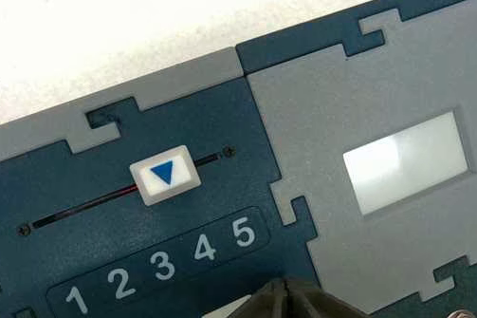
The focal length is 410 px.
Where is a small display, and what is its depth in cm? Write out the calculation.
Pixel: (407, 162)
Edges: (395, 133), (419, 193)
Apparent size = sqrt((419 - 395)^2 + (193 - 133)^2) = 65 px
Real size ≈ 2.5 cm
Distance from the camera = focal length * real size / apparent size = 410 * 2.5 / 65 = 15.8 cm
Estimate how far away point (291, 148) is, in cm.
14.6
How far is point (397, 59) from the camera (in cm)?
15.1
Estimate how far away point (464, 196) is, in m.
0.163
